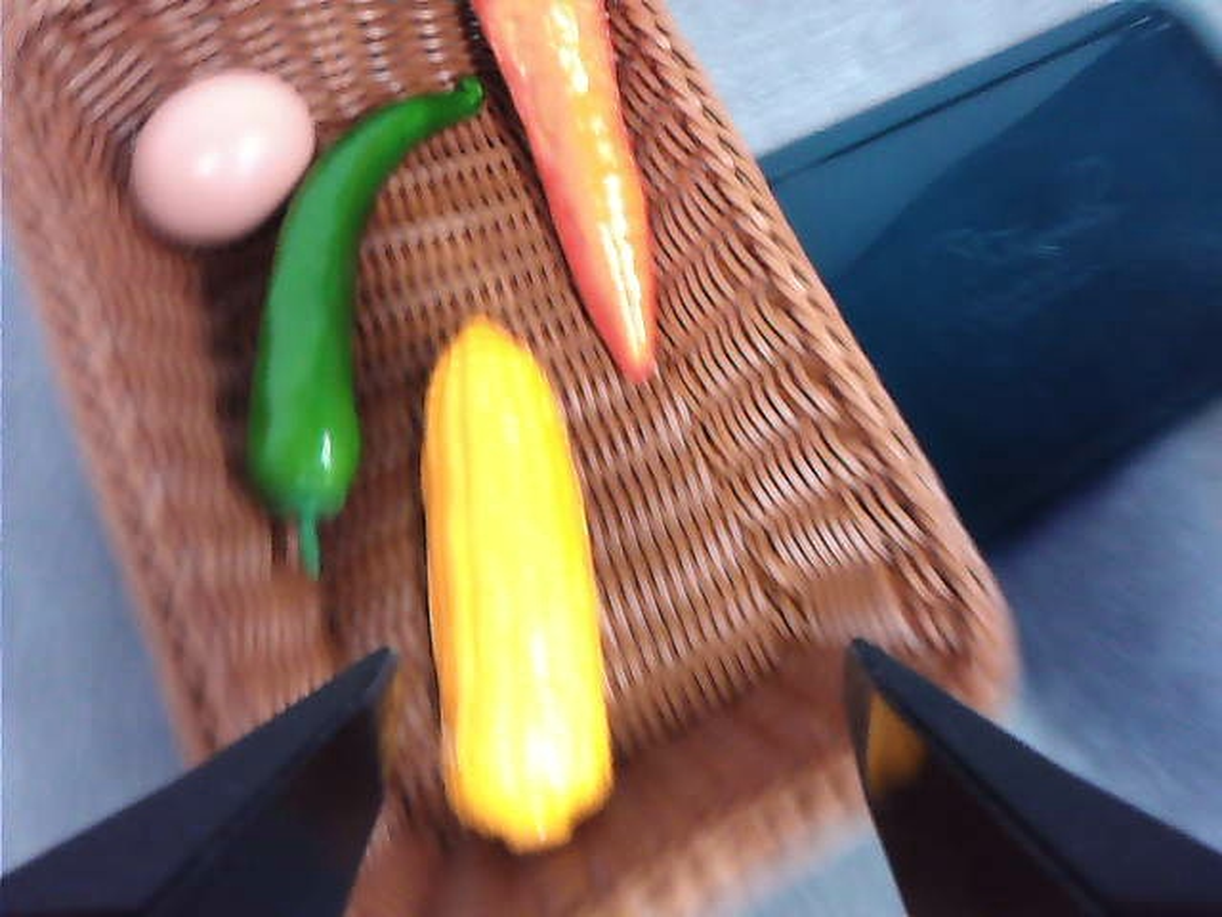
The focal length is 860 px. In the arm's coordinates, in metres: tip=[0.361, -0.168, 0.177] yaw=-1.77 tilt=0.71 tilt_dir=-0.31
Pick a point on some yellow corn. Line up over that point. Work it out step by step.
Yellow corn: pixel (506, 585)
Spot straight below the gripper: (595, 715)
Offset right in the picture ~ -0.023 m
Offset up in the picture ~ 0.032 m
Picture right, in the arm's axes = (cos(yaw), sin(yaw)) = (cos(-1.77), sin(-1.77)) = (-0.198, -0.980)
Picture up, in the arm's axes = (-sin(yaw), cos(yaw)) = (0.980, -0.198)
Move = offset right * picture right + offset up * picture up = -0.023 * (-0.198, -0.980) + 0.032 * (0.980, -0.198) = (0.036, 0.016) m
New position = tip + move = (0.361, -0.168) + (0.036, 0.016) = (0.397, -0.152) m
Distance to move = sqrt(0.036**2 + 0.016**2) = 0.039 m
Lined up to begin with (within 0.02 m)? 0.039 >= 0.02, so no
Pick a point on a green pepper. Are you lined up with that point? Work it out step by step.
Green pepper: pixel (316, 342)
Spot straight below the gripper: (595, 715)
Offset right in the picture ~ -0.081 m
Offset up in the picture ~ 0.105 m
Picture right, in the arm's axes = (cos(yaw), sin(yaw)) = (cos(-1.77), sin(-1.77)) = (-0.198, -0.980)
Picture up, in the arm's axes = (-sin(yaw), cos(yaw)) = (0.980, -0.198)
Move = offset right * picture right + offset up * picture up = -0.081 * (-0.198, -0.980) + 0.105 * (0.980, -0.198) = (0.119, 0.059) m
New position = tip + move = (0.361, -0.168) + (0.119, 0.059) = (0.480, -0.109) m
Distance to move = sqrt(0.119**2 + 0.059**2) = 0.133 m
Lined up (within 0.02 m)? 0.133 >= 0.02, so no
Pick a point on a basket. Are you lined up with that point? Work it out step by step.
Basket: pixel (764, 478)
Spot straight below the gripper: (595, 715)
Offset right in the picture ~ 0.055 m
Offset up in the picture ~ 0.073 m
Picture right, in the arm's axes = (cos(yaw), sin(yaw)) = (cos(-1.77), sin(-1.77)) = (-0.198, -0.980)
Picture up, in the arm's axes = (-sin(yaw), cos(yaw)) = (0.980, -0.198)
Move = offset right * picture right + offset up * picture up = 0.055 * (-0.198, -0.980) + 0.073 * (0.980, -0.198) = (0.061, -0.068) m
New position = tip + move = (0.361, -0.168) + (0.061, -0.068) = (0.422, -0.236) m
Distance to move = sqrt(0.061**2 + (-0.068)**2) = 0.091 m
Lined up (within 0.02 m)? 0.091 >= 0.02, so no
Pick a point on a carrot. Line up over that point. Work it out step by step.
Carrot: pixel (571, 155)
Spot straight below the gripper: (595, 715)
Offset right in the picture ~ -0.008 m
Offset up in the picture ~ 0.167 m
Picture right, in the arm's axes = (cos(yaw), sin(yaw)) = (cos(-1.77), sin(-1.77)) = (-0.198, -0.980)
Picture up, in the arm's axes = (-sin(yaw), cos(yaw)) = (0.980, -0.198)
Move = offset right * picture right + offset up * picture up = -0.008 * (-0.198, -0.980) + 0.167 * (0.980, -0.198) = (0.165, -0.025) m
New position = tip + move = (0.361, -0.168) + (0.165, -0.025) = (0.526, -0.193) m
Distance to move = sqrt(0.165**2 + (-0.025)**2) = 0.167 m
Lined up to begin with (within 0.02 m)? 0.167 >= 0.02, so no
